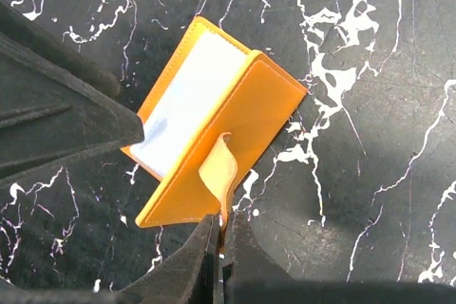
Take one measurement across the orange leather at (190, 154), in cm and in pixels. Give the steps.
True size: about 10.1 cm
Edges: (148, 226), (252, 51)
Size in the image = sqrt((252 - 148)^2 + (226 - 51)^2) = 204 px
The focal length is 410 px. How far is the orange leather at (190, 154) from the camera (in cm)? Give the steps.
Distance = focal length * true size / size in the image = 410 * 10.1 / 204 = 20.3 cm
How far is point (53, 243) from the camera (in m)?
0.315
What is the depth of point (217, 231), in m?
0.122
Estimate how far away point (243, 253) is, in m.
0.101
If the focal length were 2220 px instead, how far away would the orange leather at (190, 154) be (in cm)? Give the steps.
Distance = focal length * true size / size in the image = 2220 * 10.1 / 204 = 109.9 cm
